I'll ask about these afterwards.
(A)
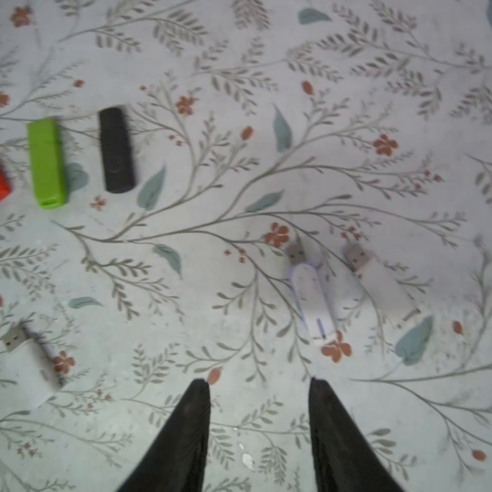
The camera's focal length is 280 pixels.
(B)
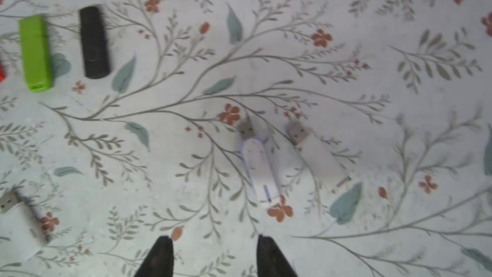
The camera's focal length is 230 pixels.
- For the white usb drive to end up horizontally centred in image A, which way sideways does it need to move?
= right
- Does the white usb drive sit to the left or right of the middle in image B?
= left
